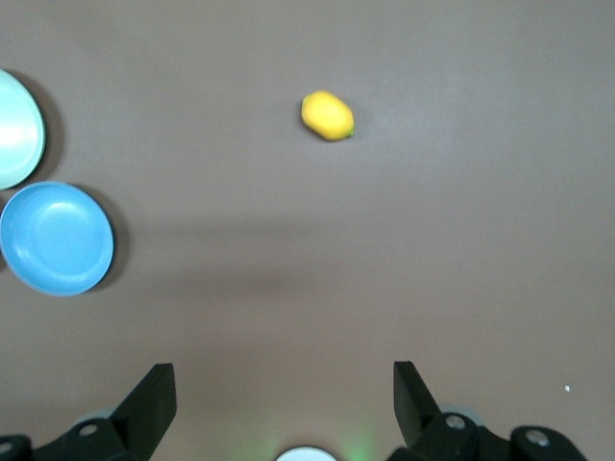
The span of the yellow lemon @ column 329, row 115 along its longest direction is 91 mm.
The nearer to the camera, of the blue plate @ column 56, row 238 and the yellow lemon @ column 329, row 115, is the yellow lemon.
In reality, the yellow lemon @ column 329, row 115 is 63 mm wide.
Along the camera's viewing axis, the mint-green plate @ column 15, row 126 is 621 mm out.
